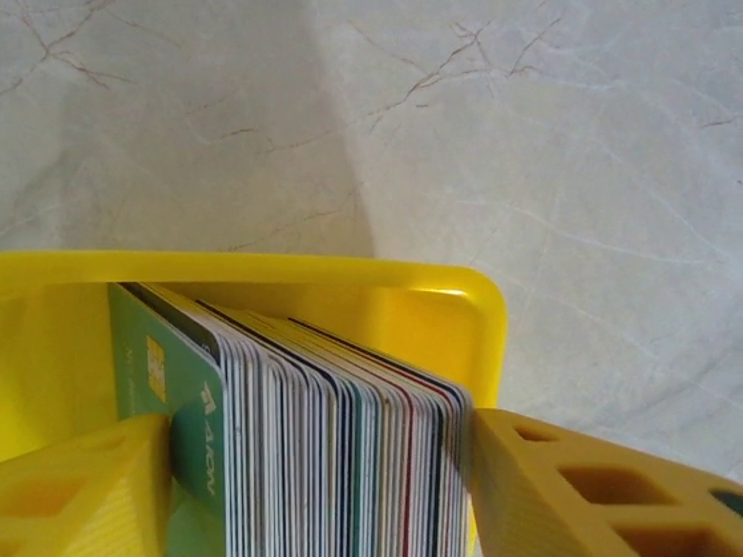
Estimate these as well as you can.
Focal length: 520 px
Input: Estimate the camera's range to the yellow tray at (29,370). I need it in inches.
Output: 4.5 in
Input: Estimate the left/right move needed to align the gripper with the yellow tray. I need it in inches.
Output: left 2.5 in
